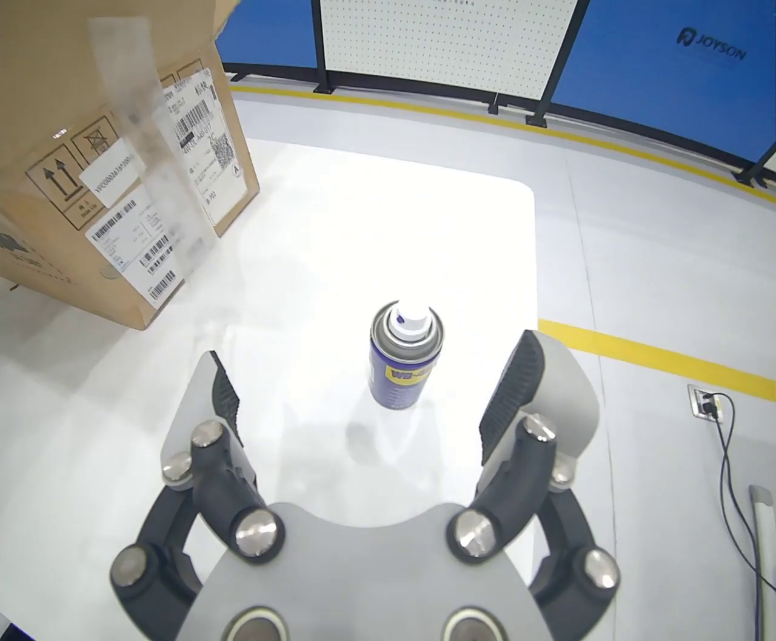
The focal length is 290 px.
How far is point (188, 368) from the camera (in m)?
0.257
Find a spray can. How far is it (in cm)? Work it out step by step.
Location: (405, 360)
Opposite edges: (369, 350), (435, 362)
Apparent size = sqrt((435 - 369)^2 + (362 - 350)^2) = 67 px
Real size: about 4.0 cm
Depth = focal length * real size / apparent size = 290 * 4.0 / 67 = 17.3 cm
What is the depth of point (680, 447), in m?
0.834
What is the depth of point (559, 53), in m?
1.559
